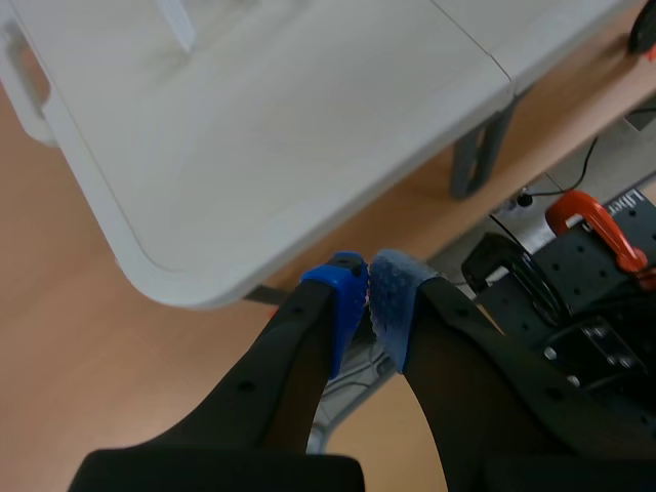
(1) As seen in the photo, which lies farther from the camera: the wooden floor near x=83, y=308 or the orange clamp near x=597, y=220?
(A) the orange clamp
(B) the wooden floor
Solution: B
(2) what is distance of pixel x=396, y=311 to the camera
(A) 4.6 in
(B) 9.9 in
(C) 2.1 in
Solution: A
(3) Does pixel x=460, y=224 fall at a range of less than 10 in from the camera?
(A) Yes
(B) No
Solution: B
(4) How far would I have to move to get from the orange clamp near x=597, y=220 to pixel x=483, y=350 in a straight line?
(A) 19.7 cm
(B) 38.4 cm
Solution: B
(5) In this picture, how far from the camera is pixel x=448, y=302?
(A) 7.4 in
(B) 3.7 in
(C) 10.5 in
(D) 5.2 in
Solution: B
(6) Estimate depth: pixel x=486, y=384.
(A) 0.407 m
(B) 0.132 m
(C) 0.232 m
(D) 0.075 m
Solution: D
